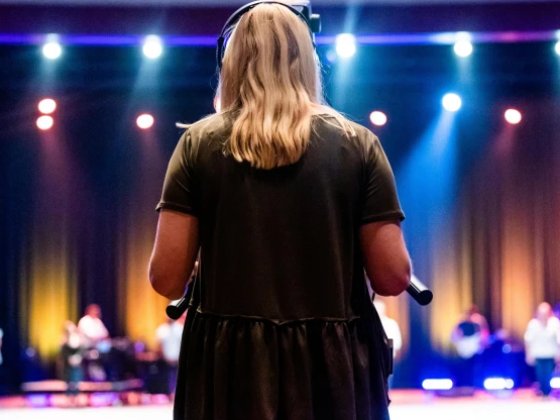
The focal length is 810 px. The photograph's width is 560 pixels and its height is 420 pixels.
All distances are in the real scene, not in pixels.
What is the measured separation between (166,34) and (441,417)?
5.83m

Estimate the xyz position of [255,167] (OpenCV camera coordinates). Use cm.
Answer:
(-5, -8, 156)

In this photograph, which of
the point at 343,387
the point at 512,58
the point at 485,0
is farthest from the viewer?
the point at 512,58

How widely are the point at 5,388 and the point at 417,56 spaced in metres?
8.71

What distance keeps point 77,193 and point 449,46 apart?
22.8 ft

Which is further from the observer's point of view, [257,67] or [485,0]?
[485,0]

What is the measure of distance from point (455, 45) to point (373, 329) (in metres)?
11.0

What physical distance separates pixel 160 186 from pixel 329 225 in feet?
42.7

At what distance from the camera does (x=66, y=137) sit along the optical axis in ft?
47.4

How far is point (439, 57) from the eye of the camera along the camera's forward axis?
1247cm

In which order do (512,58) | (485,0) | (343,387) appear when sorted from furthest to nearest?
(512,58)
(485,0)
(343,387)

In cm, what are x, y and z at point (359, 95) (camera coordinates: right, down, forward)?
(141, -203, 1434)

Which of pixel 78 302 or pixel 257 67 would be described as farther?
pixel 78 302

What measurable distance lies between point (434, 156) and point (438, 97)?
1096mm

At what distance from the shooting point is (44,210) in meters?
14.4

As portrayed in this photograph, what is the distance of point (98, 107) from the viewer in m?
14.5

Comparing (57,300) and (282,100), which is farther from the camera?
(57,300)

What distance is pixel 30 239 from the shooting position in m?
14.3

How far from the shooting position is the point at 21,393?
537 inches

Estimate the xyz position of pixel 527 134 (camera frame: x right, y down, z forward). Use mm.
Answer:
(4500, -1369, 14667)

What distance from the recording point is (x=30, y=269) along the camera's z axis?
1429cm

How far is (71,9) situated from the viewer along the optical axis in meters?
10.4

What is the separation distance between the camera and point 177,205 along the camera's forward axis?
1.61 meters
